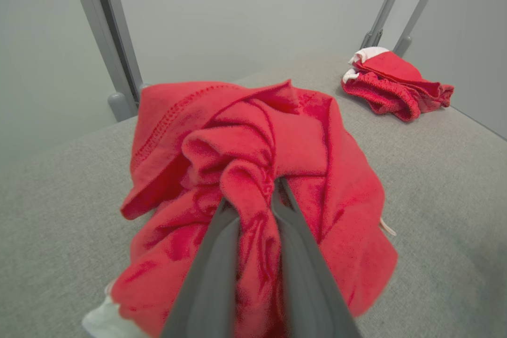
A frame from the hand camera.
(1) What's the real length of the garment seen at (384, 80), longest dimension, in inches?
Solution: Approximately 5.9 inches
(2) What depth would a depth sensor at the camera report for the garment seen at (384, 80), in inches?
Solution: Approximately 13.2 inches
